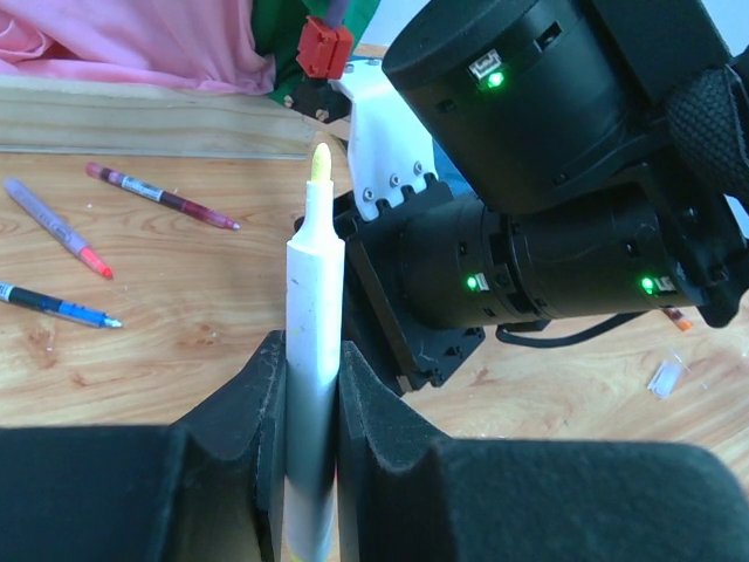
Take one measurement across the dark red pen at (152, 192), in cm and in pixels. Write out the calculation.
Real size ≈ 12.0 cm
Opposite edges: (86, 166), (238, 227)
Apparent size = √((238 - 86)² + (227 - 166)²) = 164 px
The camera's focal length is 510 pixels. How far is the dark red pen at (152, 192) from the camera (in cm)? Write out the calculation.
Depth = focal length × real size / apparent size = 510 × 12.0 / 164 = 37.3 cm
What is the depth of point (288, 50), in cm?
38.9
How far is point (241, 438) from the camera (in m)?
0.074
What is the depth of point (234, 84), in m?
0.408
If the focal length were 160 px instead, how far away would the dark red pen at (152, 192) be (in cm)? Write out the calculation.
Depth = focal length × real size / apparent size = 160 × 12.0 / 164 = 11.7 cm
